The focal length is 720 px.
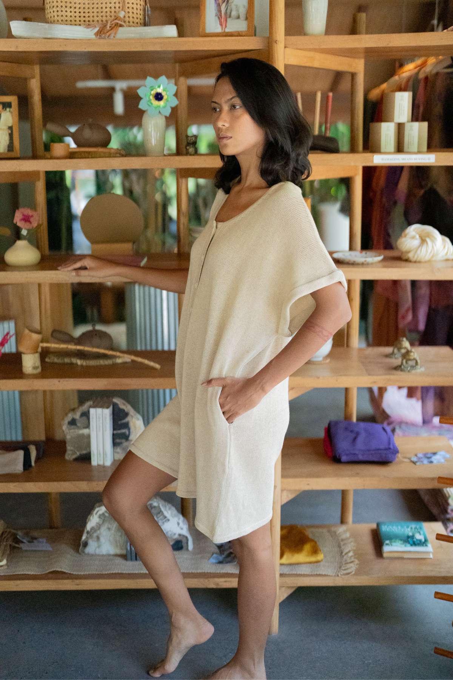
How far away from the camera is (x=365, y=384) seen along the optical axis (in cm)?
268

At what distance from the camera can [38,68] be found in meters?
2.88

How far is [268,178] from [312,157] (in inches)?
18.9

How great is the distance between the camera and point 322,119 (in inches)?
177

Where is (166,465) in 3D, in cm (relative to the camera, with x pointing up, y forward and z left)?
(-39, 227, 19)

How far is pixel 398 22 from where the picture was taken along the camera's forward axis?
3.53m

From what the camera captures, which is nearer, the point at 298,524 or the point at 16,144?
the point at 16,144

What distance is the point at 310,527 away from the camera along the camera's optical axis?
10.3ft

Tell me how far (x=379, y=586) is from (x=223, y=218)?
181 centimetres

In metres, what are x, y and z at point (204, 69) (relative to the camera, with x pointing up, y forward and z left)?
(1.02, 2.72, 0.08)

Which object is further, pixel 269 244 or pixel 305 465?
pixel 305 465

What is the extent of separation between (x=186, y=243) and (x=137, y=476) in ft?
3.54

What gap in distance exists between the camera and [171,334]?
4.69 meters

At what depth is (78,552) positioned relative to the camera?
2.92 meters

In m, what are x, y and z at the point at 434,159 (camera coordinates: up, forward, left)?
(0.62, 2.50, -0.72)

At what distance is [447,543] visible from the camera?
2982mm

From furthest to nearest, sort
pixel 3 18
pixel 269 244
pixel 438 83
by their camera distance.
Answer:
pixel 438 83, pixel 3 18, pixel 269 244

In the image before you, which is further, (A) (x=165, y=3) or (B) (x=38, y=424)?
(B) (x=38, y=424)

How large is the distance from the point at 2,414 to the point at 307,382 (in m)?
2.49

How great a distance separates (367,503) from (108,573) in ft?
5.44

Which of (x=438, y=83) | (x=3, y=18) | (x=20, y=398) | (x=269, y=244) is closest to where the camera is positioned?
(x=269, y=244)

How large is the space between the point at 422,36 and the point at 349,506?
6.36ft

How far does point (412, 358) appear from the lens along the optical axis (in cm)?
273
